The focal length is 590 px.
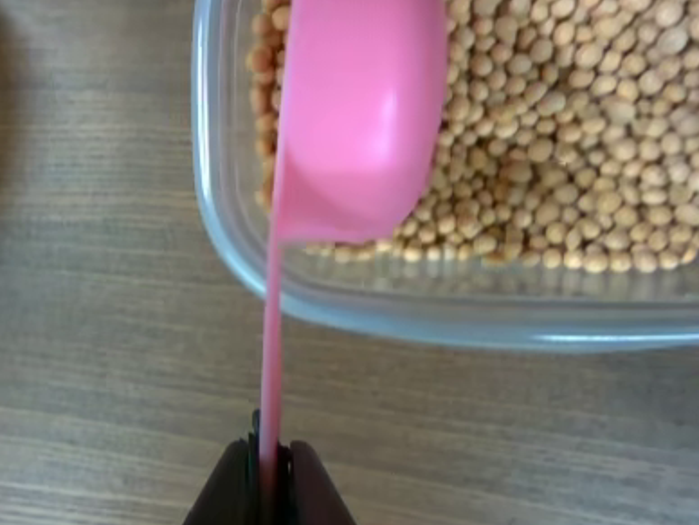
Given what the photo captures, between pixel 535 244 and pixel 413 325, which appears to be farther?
pixel 535 244

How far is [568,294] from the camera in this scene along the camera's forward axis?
0.523ft

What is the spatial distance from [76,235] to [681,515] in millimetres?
253

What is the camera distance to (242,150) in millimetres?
155

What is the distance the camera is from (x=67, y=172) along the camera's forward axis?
21.9 centimetres

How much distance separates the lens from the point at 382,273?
0.173 meters

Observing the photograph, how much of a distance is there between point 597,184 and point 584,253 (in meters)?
0.021

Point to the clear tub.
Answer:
(494, 314)

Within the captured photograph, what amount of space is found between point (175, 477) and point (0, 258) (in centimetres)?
11.7

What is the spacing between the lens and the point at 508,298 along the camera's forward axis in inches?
6.18

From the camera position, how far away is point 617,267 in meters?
0.179

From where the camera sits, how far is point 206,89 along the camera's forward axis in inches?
5.57

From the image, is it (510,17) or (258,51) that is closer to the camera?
(258,51)

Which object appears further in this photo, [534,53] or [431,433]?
[431,433]

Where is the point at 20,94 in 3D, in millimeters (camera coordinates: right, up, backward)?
(-129, 66, -214)

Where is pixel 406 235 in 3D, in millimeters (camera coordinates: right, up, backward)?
(17, 9, -191)

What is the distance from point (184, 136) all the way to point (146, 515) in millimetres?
160

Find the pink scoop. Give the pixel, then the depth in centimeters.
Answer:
(359, 96), 11.7 centimeters

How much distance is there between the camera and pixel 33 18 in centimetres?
20.9
